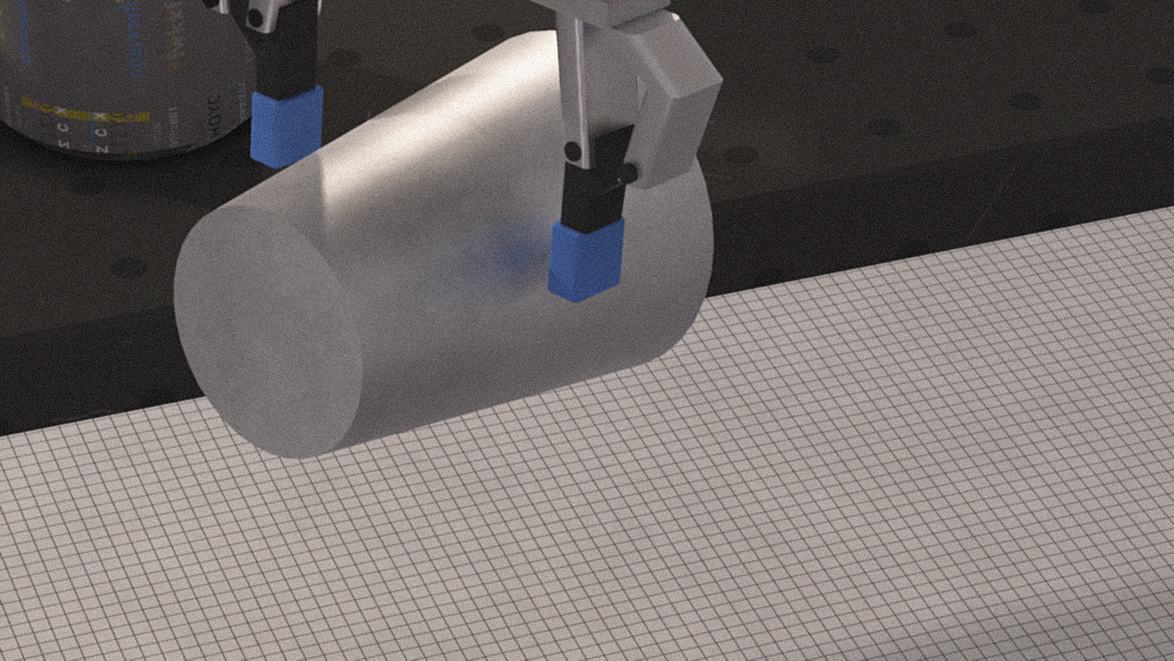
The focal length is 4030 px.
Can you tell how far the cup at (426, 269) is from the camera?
It's about 87 cm away.

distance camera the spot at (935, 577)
Close to 242 cm.

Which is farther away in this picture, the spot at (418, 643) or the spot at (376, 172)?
The spot at (418, 643).

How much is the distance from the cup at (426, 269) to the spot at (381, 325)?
I'd say 2 cm.

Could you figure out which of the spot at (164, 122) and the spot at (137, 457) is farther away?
The more distant is the spot at (137, 457).

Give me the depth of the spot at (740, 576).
Its depth is about 242 cm.

